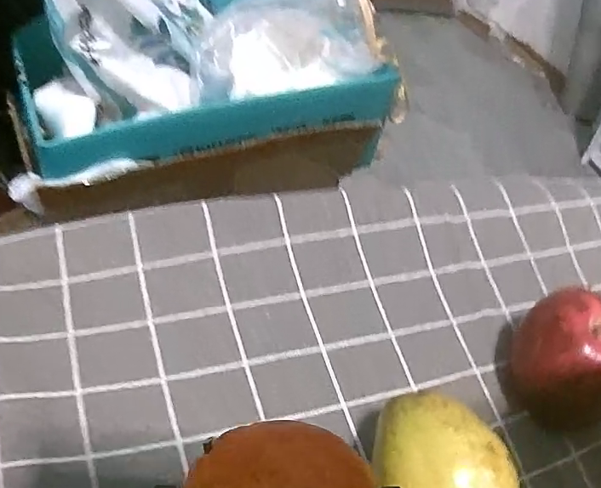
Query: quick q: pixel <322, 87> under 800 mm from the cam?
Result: yes
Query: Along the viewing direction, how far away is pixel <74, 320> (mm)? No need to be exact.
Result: 241 mm
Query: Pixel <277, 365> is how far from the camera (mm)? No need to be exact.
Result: 253 mm
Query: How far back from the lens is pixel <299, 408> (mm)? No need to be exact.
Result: 240 mm
